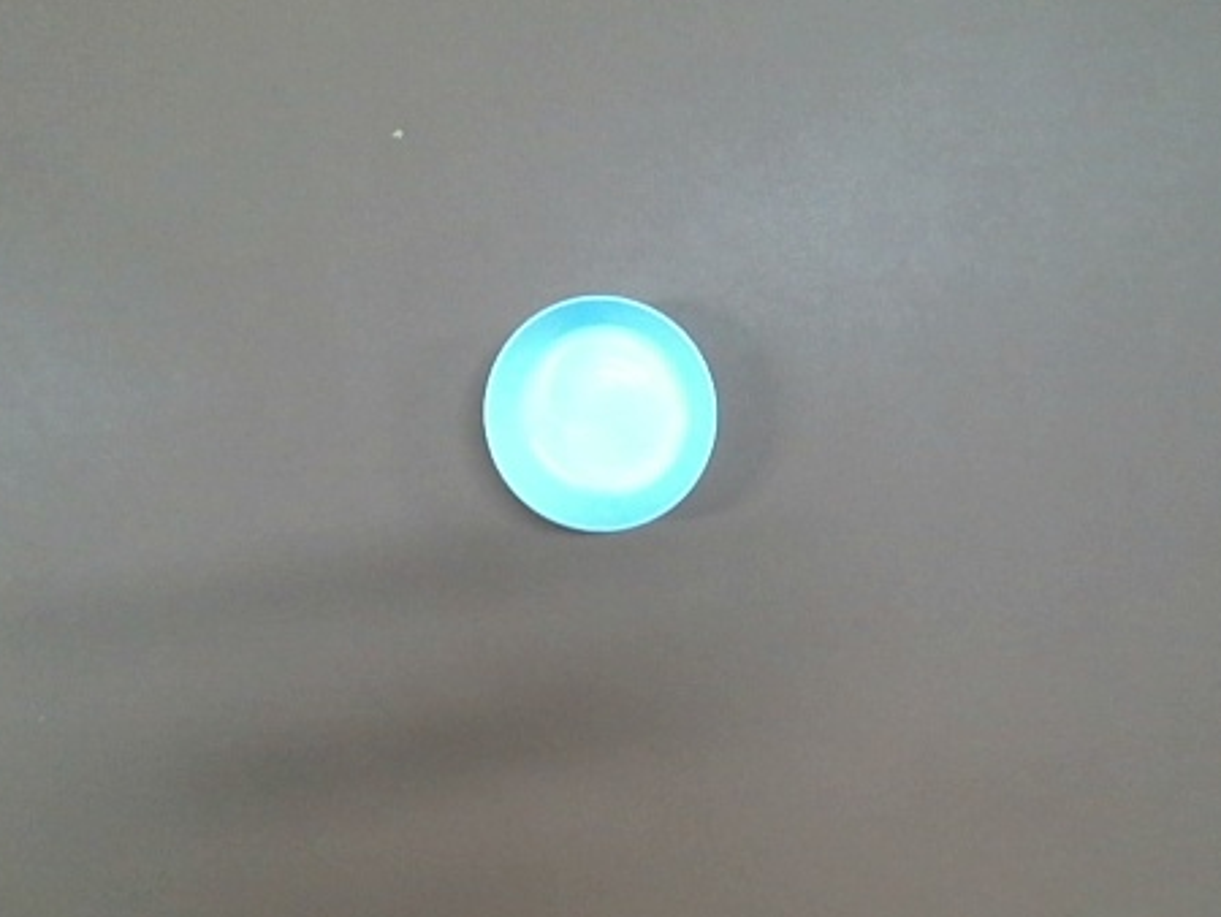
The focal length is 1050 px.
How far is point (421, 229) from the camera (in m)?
0.567
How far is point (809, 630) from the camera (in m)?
0.608
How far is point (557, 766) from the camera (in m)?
0.626
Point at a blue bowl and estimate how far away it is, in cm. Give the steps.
Location: (603, 386)
Edges: (599, 297), (599, 530)
Span in the image = 530 - 297 = 233 px
Actual span: about 12.3 cm
Depth = focal length * actual span / span in the image = 1050 * 12.3 / 233 = 55.4 cm
